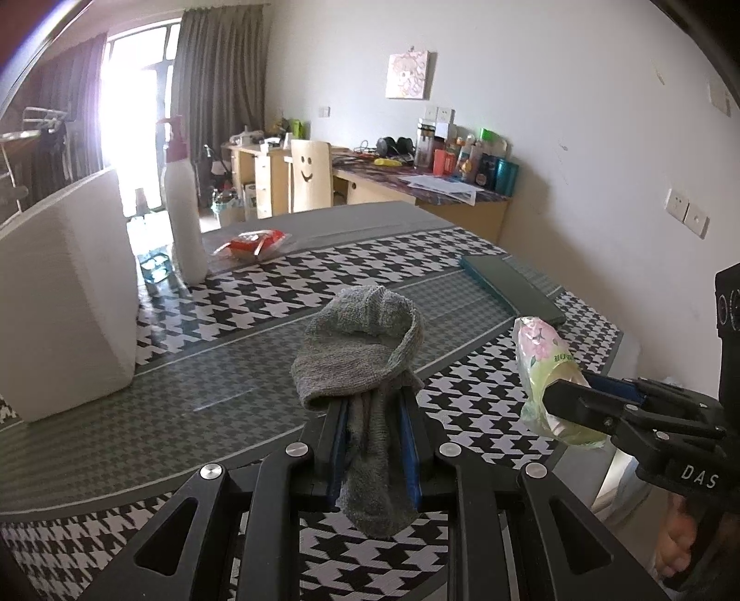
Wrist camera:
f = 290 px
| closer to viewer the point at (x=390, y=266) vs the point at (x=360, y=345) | the point at (x=360, y=345) |
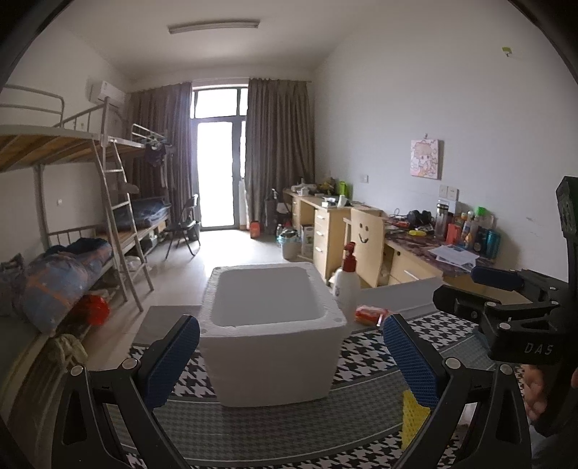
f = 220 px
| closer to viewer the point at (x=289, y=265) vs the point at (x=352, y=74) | the point at (x=289, y=265) |
